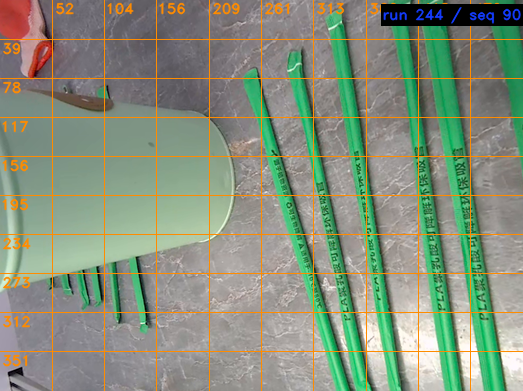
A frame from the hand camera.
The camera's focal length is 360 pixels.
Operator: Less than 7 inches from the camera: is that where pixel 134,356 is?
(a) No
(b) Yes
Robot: a
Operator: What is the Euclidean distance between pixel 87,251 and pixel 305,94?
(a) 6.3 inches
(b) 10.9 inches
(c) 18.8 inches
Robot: a
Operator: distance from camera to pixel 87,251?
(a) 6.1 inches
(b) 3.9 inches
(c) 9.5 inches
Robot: c
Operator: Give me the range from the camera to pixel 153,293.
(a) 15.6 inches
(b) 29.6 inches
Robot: a
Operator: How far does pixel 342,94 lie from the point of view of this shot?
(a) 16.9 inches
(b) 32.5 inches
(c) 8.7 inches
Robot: c
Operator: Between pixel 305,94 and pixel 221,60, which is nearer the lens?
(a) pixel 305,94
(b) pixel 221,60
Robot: a
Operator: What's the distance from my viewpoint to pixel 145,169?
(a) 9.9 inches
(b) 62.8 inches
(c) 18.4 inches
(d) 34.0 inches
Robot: a
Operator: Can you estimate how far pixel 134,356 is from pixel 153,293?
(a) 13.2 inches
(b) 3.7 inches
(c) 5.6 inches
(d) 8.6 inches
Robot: b
